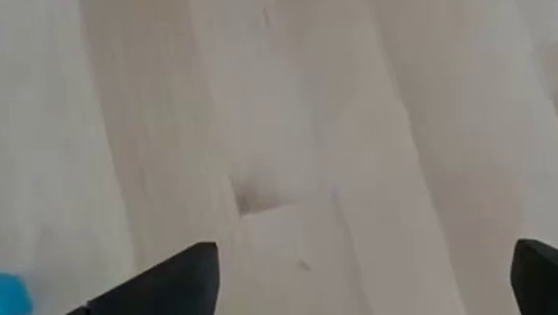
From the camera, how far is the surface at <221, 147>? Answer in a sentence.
In camera coordinates, the surface at <221, 147> has a depth of 23.2 cm.
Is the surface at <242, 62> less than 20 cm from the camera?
No.
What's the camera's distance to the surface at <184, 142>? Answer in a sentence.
Looking through the camera, the surface at <184, 142> is about 22.9 cm away.
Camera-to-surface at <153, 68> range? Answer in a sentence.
The distance from the camera to the surface at <153, 68> is 23.5 cm.
